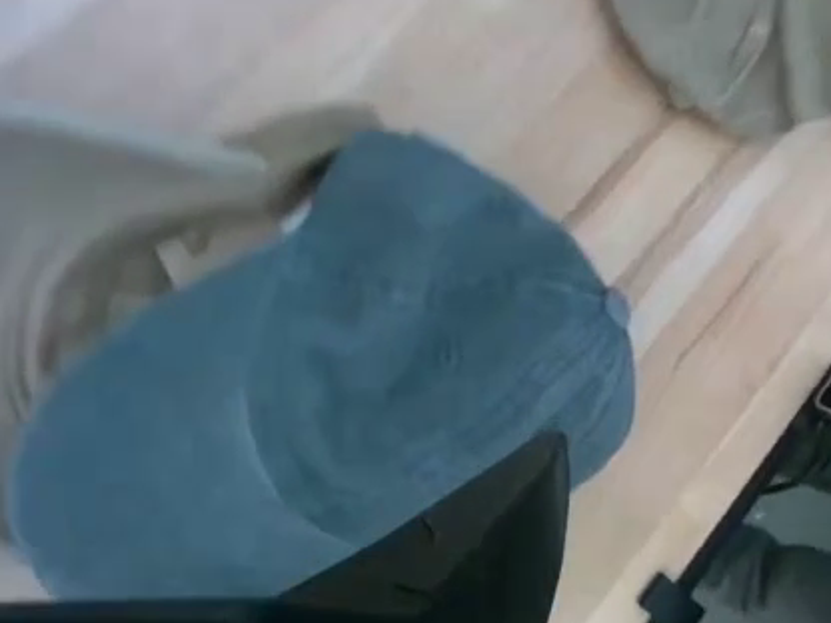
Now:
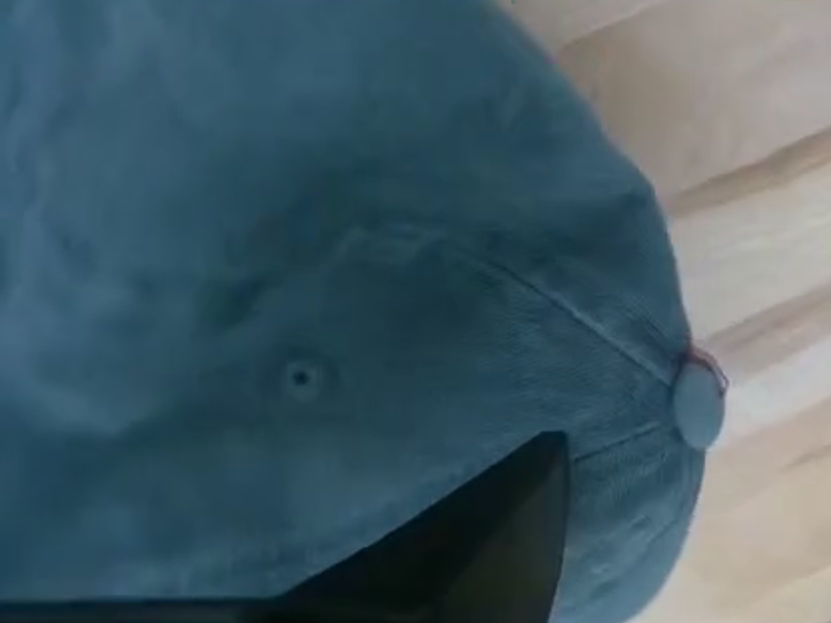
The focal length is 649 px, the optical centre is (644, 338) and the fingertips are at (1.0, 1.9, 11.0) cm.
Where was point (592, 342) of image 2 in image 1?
[562, 296]
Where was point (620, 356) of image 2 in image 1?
[577, 297]
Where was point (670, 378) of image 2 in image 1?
[601, 299]
